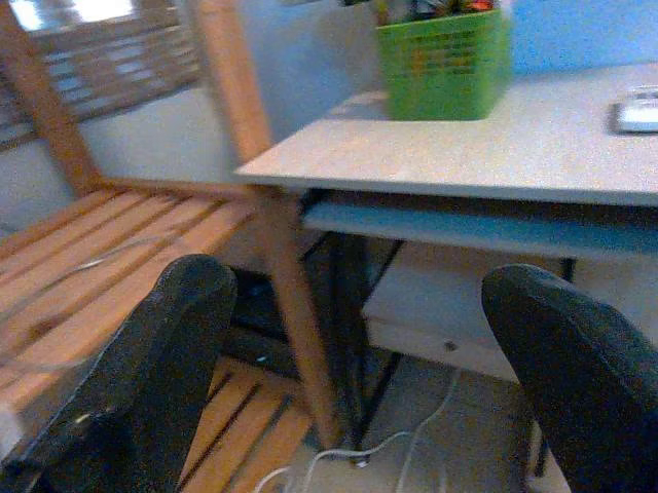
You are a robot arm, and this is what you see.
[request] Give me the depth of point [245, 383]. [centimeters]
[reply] 91.0 centimeters
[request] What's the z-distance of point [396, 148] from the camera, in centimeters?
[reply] 50.3 centimeters
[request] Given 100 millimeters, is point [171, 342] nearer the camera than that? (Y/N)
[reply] Y
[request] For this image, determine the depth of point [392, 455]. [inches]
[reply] 33.8 inches
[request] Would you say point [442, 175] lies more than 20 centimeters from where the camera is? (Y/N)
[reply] Y
